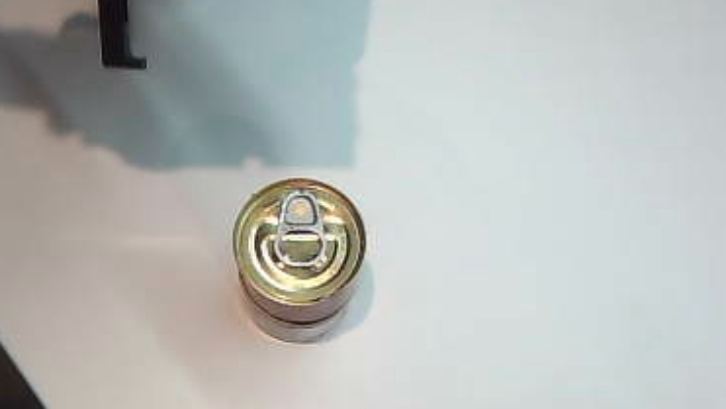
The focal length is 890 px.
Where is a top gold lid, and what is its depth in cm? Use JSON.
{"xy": [300, 237], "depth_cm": 36.0}
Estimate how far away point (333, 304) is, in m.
0.37
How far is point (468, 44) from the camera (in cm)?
46.5
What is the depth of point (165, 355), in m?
0.42
